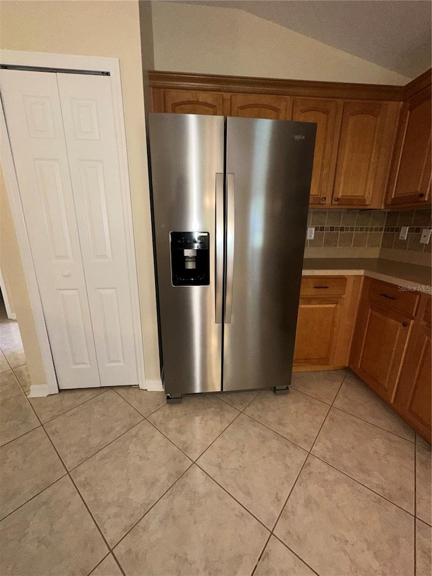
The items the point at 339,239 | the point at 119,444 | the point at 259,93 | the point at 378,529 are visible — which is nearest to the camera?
the point at 378,529

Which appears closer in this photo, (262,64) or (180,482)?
(180,482)

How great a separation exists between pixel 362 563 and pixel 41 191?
2.43 m

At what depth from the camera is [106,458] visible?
1.39m

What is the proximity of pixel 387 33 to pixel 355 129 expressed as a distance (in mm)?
569

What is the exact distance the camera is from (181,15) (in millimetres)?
1806

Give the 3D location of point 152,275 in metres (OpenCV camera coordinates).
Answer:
(-0.45, -0.09, 1.72)

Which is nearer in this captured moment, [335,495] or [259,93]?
[335,495]

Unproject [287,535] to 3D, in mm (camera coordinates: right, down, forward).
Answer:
(316, 1085, 1063)

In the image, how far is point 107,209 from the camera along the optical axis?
1.56 meters

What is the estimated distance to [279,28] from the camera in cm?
187

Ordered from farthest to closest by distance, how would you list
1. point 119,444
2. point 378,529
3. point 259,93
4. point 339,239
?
point 339,239, point 259,93, point 119,444, point 378,529

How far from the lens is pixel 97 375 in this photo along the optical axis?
1.89 meters

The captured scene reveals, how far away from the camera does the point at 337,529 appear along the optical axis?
109 centimetres

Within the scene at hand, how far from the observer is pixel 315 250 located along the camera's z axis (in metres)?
2.33

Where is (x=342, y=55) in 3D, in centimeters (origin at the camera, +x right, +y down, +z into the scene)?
(102, -187, 195)

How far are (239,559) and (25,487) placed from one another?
3.62ft

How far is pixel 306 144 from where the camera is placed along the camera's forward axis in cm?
135

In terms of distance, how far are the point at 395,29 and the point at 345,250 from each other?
1548 mm

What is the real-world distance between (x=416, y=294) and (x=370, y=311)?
15.6 inches

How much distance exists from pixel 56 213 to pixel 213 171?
3.37 ft

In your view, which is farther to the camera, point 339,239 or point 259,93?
point 339,239

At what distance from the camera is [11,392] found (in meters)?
1.90
